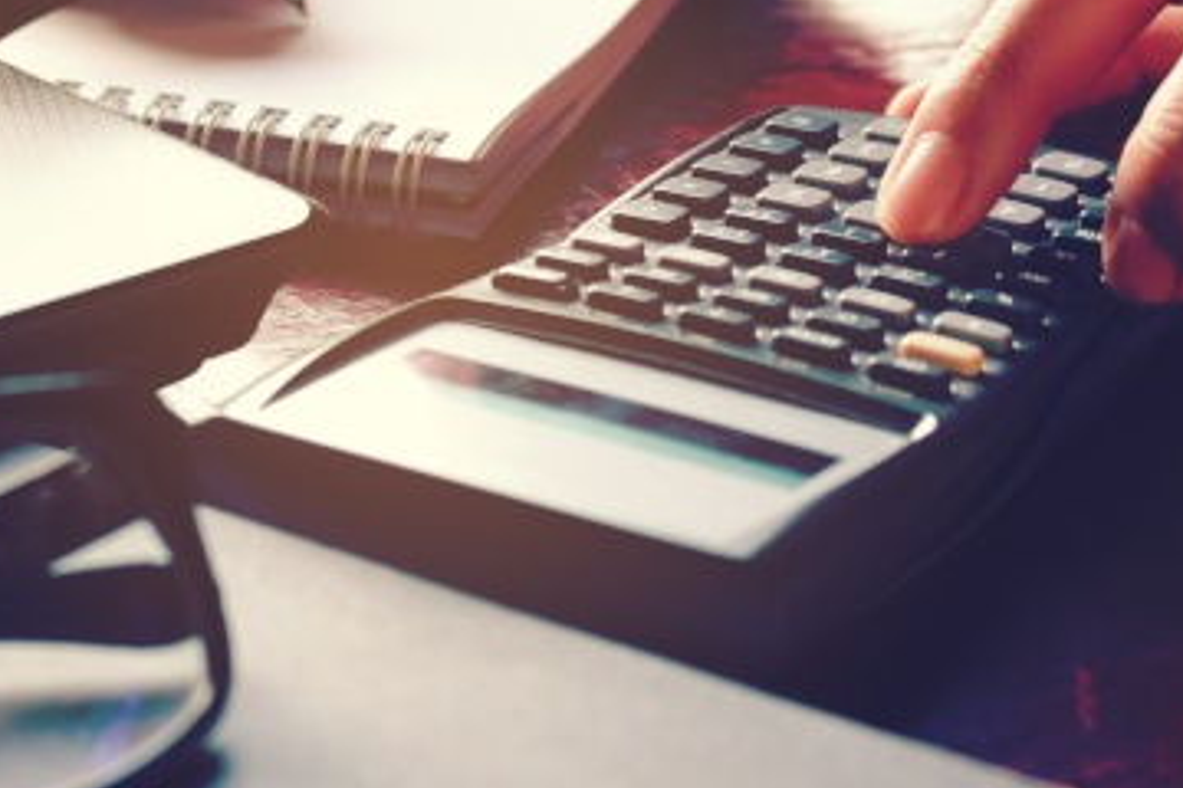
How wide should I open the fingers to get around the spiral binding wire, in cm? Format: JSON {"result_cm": 1.0}
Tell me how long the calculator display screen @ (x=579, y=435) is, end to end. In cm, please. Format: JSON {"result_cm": 7.2}
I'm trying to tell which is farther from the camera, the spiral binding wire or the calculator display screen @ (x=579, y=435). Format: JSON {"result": "spiral binding wire"}
